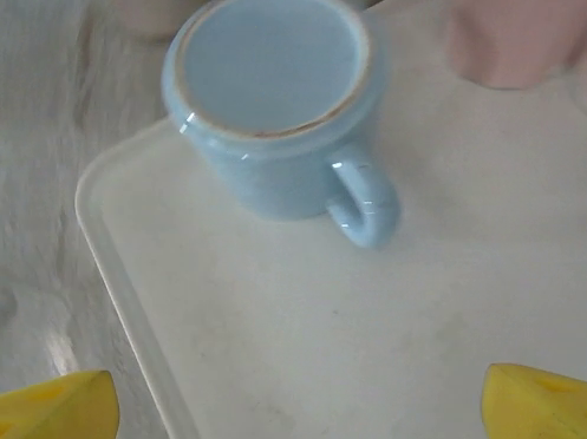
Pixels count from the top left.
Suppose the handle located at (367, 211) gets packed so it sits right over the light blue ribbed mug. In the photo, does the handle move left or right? left
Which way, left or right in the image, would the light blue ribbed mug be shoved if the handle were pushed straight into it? left
